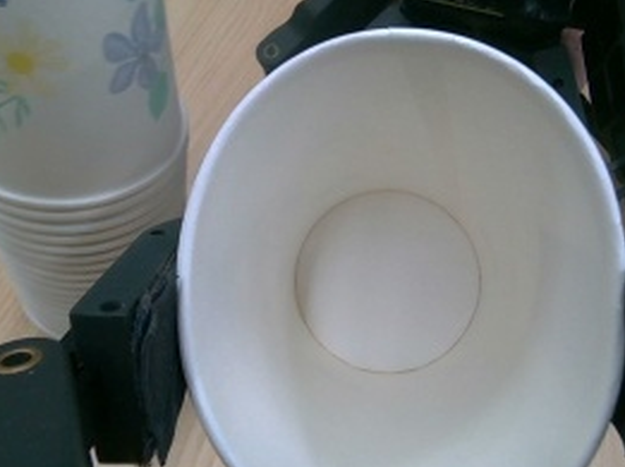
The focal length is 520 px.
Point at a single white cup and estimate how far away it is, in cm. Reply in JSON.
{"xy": [391, 281], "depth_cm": 13.0}
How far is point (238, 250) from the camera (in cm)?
9.7
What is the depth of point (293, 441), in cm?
9.0
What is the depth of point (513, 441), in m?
0.085
